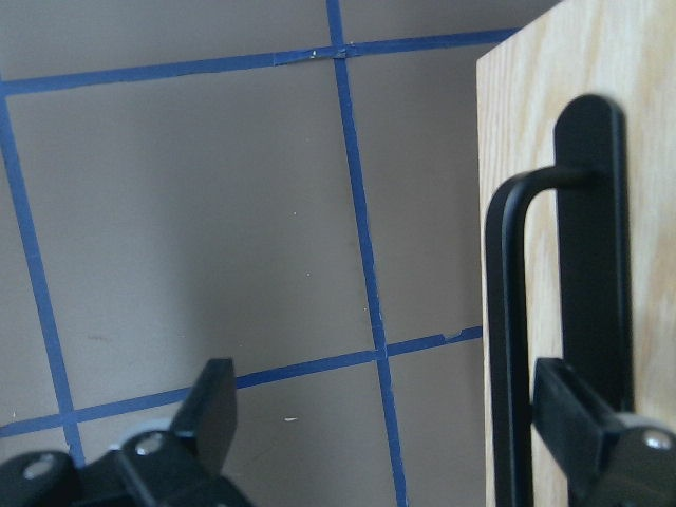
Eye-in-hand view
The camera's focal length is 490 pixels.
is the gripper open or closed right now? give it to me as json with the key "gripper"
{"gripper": "open"}
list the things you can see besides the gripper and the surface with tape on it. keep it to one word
handle
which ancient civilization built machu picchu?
the inca
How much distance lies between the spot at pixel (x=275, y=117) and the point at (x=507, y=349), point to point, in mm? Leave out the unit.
279
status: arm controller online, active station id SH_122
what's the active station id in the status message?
the active station id is SH_122.
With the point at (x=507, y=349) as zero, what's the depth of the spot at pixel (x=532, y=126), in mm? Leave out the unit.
84
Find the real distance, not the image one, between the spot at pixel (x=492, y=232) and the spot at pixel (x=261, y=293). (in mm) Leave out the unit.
257
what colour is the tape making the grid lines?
dark blue
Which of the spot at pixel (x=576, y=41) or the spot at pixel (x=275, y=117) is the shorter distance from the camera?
spot at pixel (x=576, y=41)
